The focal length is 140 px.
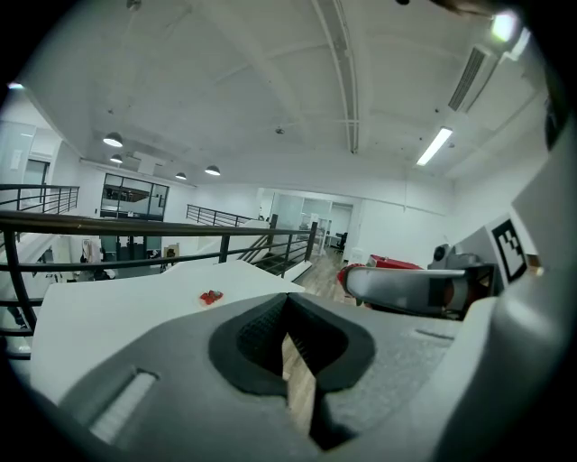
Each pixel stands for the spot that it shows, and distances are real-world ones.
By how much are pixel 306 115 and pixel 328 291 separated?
3.88m

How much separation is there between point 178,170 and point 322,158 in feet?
21.78

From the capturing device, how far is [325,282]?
9.332ft

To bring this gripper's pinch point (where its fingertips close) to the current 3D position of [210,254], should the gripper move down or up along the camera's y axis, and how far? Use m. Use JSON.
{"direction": "down", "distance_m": 0.159}

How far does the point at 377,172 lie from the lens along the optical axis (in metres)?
3.14

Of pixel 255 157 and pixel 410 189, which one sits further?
pixel 255 157

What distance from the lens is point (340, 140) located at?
319.6 cm

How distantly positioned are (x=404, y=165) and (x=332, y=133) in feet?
7.02

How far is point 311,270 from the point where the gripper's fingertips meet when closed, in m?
3.68

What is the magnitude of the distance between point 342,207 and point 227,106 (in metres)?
5.52

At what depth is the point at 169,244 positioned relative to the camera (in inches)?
245.88

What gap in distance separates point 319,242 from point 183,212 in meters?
7.35

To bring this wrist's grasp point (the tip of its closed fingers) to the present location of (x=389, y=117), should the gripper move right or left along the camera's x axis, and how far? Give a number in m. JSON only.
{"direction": "right", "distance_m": 1.948}

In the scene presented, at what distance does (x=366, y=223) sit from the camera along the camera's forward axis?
3314 millimetres

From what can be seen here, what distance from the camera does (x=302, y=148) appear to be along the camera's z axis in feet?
13.12

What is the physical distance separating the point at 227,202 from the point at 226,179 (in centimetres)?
104.1

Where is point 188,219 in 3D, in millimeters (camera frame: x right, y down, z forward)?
(-5486, -478, 6556)

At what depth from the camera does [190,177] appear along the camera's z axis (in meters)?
6.07

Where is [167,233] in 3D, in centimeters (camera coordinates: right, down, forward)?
(-71.4, 2.9, 64.9)

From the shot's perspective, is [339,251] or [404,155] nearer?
[404,155]

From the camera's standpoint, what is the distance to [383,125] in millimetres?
2097

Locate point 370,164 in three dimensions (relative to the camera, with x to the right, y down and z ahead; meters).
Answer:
(2.272, -1.750, 3.201)

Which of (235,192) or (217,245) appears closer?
(217,245)

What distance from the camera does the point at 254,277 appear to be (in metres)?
0.87

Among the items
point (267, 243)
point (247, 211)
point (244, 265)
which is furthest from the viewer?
point (247, 211)

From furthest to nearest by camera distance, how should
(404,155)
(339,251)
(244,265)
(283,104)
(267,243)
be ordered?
(339,251), (267,243), (404,155), (283,104), (244,265)

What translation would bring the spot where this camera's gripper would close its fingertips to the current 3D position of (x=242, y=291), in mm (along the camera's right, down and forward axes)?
(-251, 285, 566)
